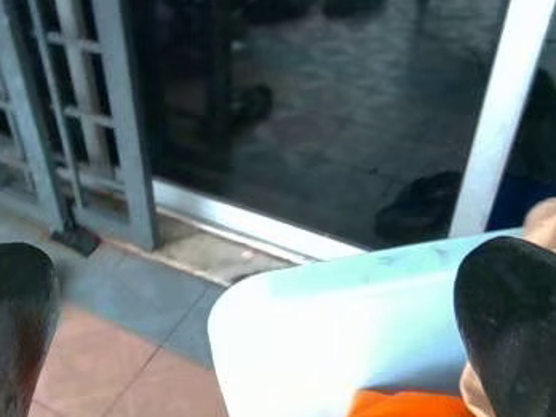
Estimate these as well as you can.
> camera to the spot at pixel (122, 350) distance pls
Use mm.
Roughly 1079 millimeters
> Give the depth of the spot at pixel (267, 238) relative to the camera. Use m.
Roughly 1.235 meters
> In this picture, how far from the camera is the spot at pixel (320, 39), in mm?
Roughly 1006 millimeters
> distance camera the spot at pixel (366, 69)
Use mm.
Roughly 1009 millimeters
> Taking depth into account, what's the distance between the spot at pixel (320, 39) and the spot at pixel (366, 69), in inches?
Roughly 3.3 inches
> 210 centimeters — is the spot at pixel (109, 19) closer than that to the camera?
Yes
